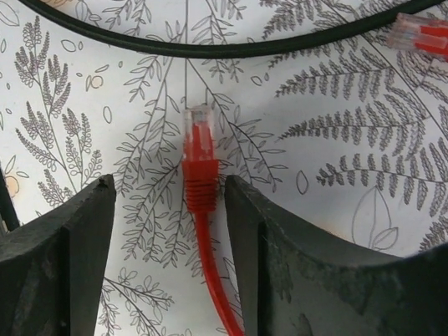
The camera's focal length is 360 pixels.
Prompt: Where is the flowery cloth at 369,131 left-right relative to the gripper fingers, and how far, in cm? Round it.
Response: 8 centimeters to the right, approximately.

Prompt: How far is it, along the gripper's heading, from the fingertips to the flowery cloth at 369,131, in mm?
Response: That'd be 13 millimeters.

